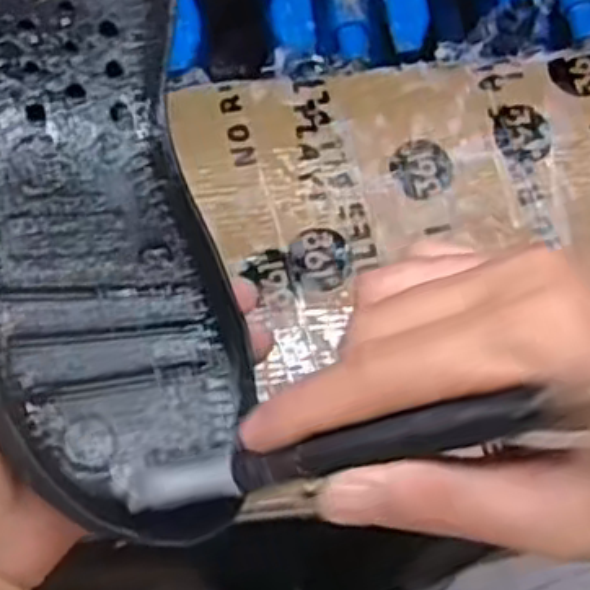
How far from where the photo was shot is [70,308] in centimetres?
34.4

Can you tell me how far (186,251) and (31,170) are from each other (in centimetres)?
6.2

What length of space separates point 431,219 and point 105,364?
242 millimetres

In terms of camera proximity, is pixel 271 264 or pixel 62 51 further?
pixel 271 264

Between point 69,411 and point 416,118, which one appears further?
point 416,118

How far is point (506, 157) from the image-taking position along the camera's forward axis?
0.55 meters

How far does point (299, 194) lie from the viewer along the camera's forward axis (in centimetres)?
53.1

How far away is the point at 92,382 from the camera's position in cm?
34.1

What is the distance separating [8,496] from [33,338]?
0.178 ft

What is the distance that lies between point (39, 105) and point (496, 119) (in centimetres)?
28.9

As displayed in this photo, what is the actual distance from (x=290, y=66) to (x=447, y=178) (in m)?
0.12

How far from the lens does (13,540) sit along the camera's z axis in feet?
1.10

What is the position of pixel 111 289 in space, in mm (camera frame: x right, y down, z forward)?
(-65, -2, 351)

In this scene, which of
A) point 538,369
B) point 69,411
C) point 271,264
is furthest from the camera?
point 271,264

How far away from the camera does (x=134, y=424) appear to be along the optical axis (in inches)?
13.38

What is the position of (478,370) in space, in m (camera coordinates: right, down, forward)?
(0.044, 0.018, 0.244)

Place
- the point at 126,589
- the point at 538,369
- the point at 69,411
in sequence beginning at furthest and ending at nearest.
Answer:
the point at 126,589, the point at 69,411, the point at 538,369

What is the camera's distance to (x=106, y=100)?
35.8 cm

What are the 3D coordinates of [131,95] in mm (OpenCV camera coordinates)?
(-60, -73, 359)

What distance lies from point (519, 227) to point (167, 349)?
0.25m

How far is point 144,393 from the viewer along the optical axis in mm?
345

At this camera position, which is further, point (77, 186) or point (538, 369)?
point (77, 186)

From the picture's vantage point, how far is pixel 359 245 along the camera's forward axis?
20.75 inches
